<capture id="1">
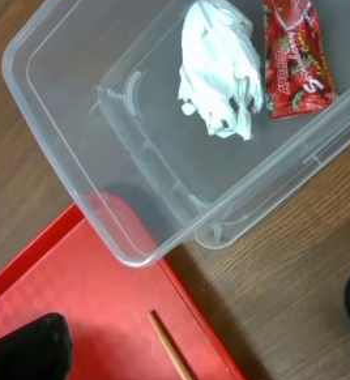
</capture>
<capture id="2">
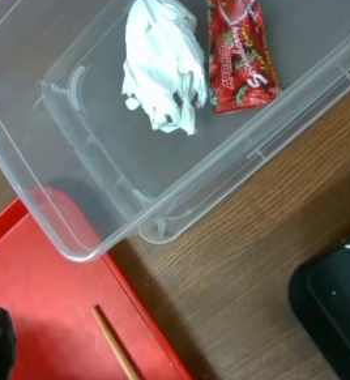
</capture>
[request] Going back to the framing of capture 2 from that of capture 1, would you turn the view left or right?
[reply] right
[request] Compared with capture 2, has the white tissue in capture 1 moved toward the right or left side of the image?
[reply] right
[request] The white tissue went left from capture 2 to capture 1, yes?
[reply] no
